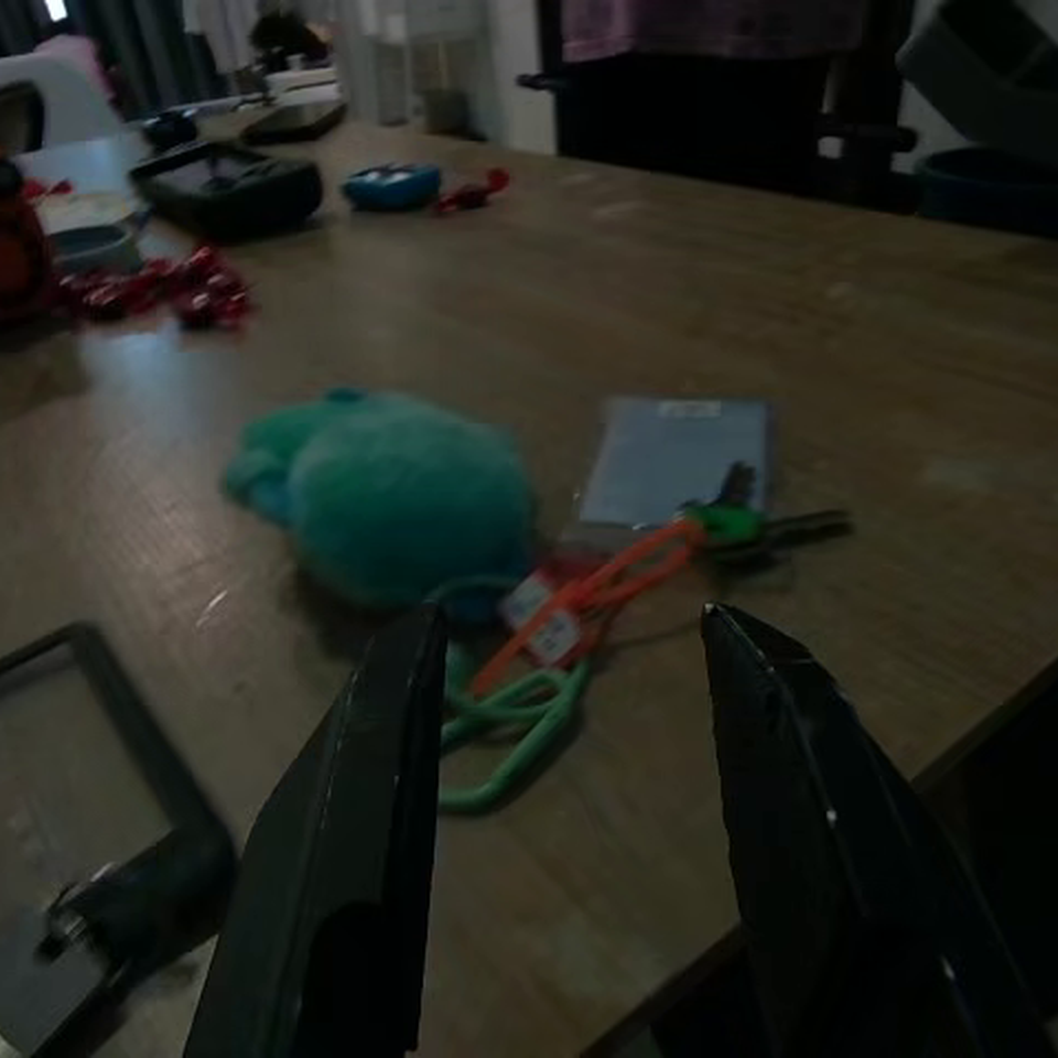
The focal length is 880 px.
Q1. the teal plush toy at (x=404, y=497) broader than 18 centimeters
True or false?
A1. False.

